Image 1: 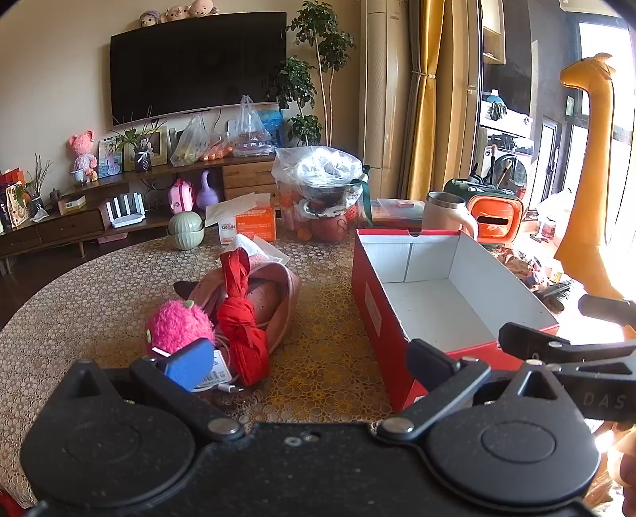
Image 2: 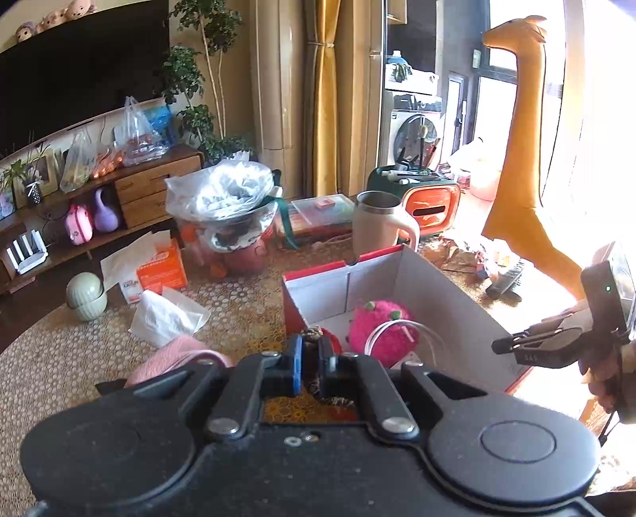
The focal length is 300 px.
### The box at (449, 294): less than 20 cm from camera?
no

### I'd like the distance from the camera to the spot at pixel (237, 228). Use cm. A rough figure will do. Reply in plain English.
51 cm, roughly.

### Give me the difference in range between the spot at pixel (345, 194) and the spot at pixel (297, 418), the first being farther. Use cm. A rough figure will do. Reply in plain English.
The gap is 145 cm.

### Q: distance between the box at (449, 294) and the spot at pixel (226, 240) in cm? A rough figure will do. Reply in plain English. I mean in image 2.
roughly 38 cm

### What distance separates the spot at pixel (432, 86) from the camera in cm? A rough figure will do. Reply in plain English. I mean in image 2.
Estimated at 171 cm.

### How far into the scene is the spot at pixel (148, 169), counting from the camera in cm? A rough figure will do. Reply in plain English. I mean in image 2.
Roughly 129 cm from the viewpoint.

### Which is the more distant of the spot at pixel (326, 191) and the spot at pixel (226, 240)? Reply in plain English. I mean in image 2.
The spot at pixel (326, 191) is the farther one.

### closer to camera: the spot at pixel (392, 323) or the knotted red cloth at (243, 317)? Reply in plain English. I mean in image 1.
Looks like the spot at pixel (392, 323).

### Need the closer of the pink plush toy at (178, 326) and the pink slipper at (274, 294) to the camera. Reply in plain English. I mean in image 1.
Should be the pink plush toy.

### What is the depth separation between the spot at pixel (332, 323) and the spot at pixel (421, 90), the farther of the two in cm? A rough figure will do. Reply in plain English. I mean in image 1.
Around 97 cm, I think.

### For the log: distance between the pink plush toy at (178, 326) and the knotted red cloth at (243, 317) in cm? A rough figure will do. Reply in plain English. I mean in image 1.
Just about 8 cm.

